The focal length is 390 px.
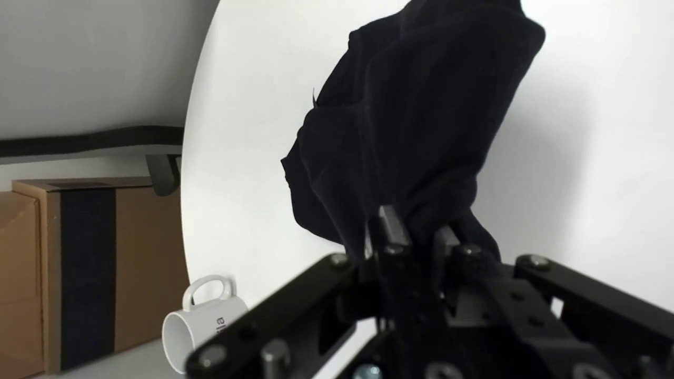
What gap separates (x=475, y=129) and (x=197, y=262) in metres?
0.629

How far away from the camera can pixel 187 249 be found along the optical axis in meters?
0.699

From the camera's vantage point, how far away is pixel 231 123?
594mm

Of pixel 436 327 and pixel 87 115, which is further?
pixel 87 115

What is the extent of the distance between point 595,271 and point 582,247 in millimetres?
21

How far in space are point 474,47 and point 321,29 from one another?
35.8 centimetres

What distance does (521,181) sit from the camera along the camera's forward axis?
34.3cm

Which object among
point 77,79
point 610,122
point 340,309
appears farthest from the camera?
point 77,79

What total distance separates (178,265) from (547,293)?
4.619 feet

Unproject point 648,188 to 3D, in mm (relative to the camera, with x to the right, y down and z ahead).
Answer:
(231, -1, 288)

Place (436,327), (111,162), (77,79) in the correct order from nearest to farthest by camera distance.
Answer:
(436,327) → (77,79) → (111,162)

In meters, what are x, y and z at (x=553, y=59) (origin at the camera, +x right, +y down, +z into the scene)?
(0.178, -0.109, 0.321)

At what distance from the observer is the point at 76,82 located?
53.2 cm

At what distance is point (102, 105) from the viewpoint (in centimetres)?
58.6

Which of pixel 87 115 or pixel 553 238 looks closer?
pixel 553 238

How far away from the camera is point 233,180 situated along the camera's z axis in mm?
601

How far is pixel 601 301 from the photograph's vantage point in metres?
0.105

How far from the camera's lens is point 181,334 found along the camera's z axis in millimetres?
536

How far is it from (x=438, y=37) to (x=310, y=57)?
14.02 inches

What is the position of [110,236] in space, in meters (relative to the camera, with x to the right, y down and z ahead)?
(-0.691, 0.140, 1.175)

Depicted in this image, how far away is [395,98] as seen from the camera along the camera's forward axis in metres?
0.161

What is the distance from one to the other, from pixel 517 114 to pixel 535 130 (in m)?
0.021

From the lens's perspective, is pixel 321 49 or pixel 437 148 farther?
pixel 321 49
